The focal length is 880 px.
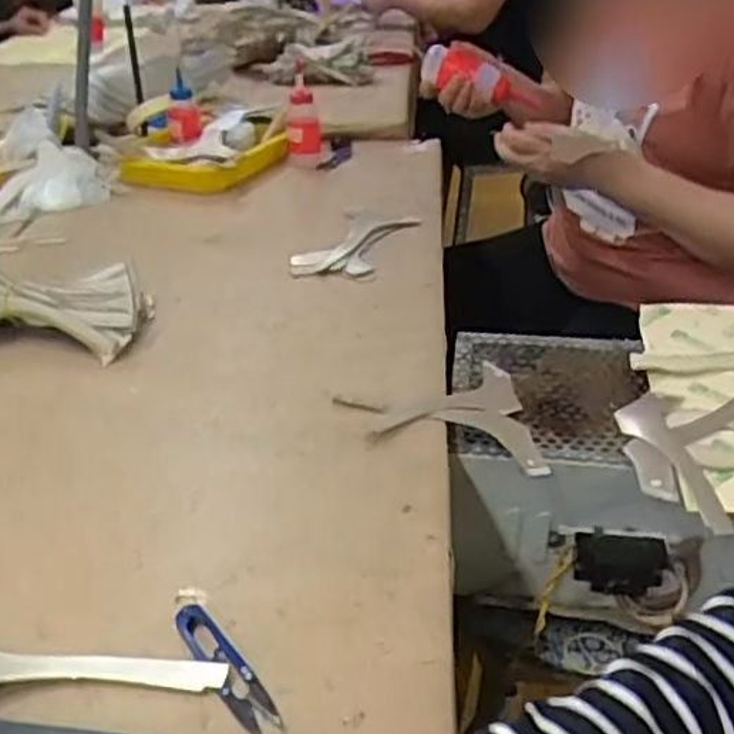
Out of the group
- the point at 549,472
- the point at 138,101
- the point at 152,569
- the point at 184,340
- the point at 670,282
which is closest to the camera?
the point at 152,569

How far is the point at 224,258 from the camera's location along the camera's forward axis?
42.62 inches

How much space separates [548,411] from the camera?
2.508 ft

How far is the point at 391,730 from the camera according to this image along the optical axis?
464 millimetres

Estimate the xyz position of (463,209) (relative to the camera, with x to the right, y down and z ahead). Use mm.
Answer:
(253, -414, 2312)

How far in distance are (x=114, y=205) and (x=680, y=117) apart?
70.4 cm

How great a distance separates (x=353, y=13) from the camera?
231.1 cm

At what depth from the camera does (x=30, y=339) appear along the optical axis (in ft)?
2.734

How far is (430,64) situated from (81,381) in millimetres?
600

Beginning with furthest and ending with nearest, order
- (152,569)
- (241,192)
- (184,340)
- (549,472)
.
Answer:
1. (241,192)
2. (184,340)
3. (549,472)
4. (152,569)

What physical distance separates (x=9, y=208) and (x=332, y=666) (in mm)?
871

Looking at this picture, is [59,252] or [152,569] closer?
[152,569]

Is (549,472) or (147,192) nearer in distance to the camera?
(549,472)

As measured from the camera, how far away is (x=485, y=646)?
0.740 metres

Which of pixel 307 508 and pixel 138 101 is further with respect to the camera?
pixel 138 101

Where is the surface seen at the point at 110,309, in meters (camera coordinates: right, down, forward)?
(-0.241, -0.054, 0.819)

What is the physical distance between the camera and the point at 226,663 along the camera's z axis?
0.497 meters

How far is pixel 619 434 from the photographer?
722 mm

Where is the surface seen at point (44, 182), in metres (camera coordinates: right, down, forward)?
(-0.433, -0.248, 1.176)

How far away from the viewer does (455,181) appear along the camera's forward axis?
2.330 meters

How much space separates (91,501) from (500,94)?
733mm

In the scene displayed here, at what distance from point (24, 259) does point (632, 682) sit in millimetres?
921

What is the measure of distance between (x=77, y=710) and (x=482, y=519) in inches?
14.71
